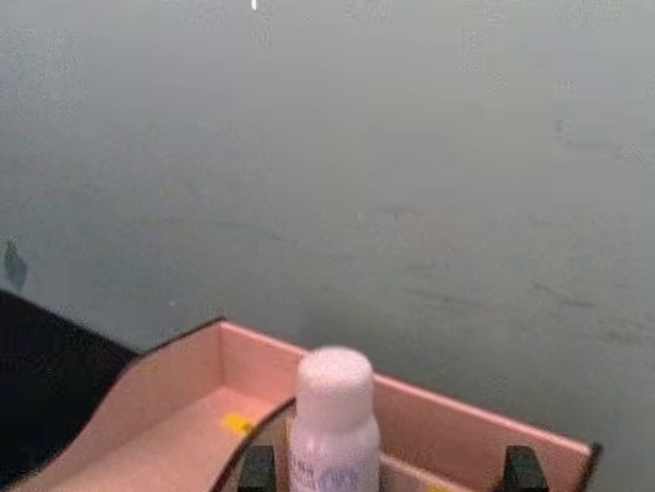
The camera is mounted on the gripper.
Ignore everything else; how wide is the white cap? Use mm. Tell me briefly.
Probably around 33 millimetres.
